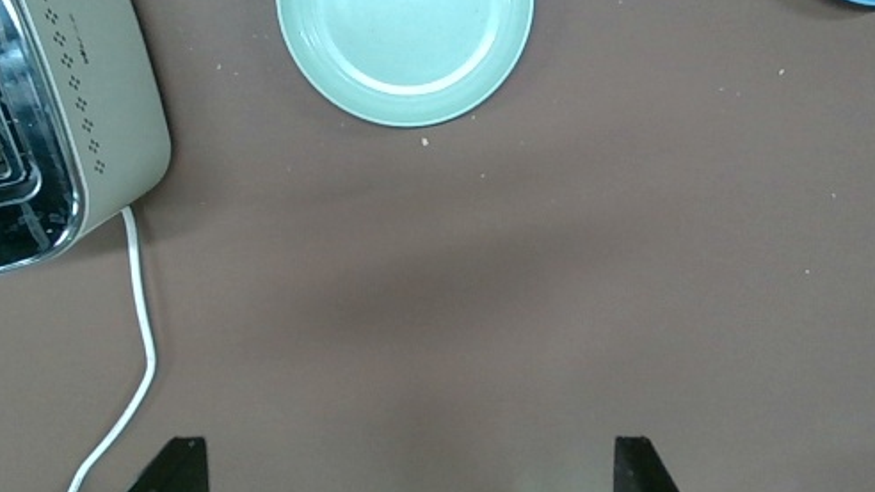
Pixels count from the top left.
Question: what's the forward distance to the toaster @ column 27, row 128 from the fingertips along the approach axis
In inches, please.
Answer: 8.9 inches

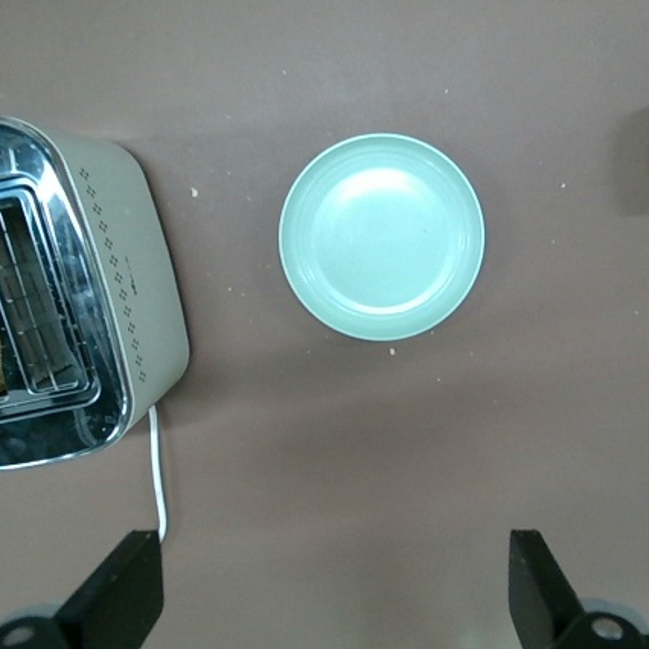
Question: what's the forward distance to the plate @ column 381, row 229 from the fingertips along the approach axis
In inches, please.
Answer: 17.0 inches

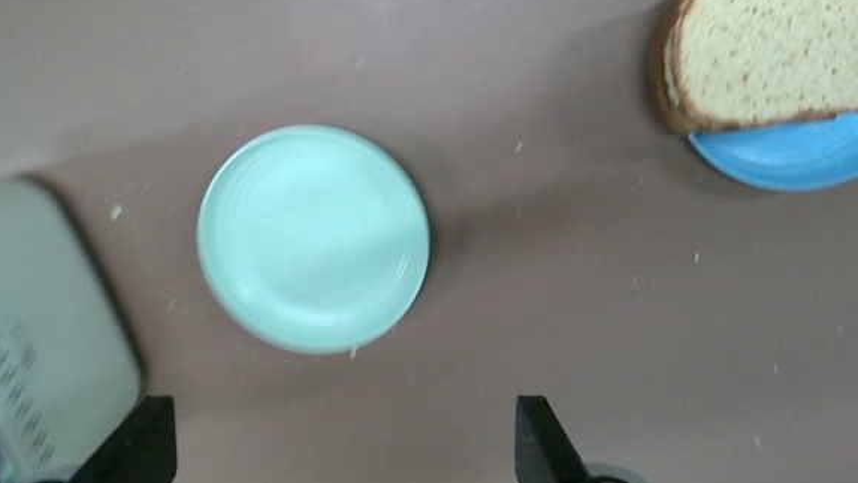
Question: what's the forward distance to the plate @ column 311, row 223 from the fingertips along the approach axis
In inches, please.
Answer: 13.5 inches

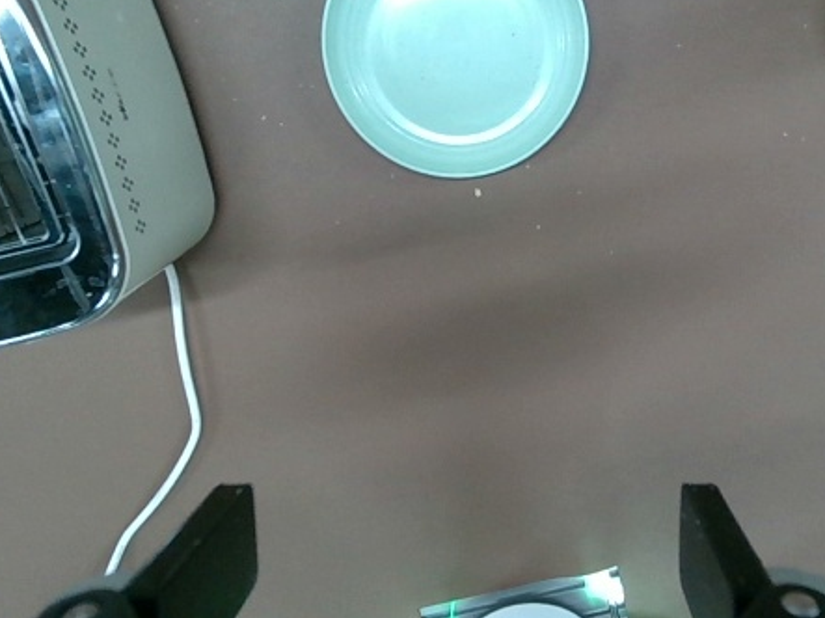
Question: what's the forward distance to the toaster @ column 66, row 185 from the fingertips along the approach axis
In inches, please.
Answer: 9.1 inches

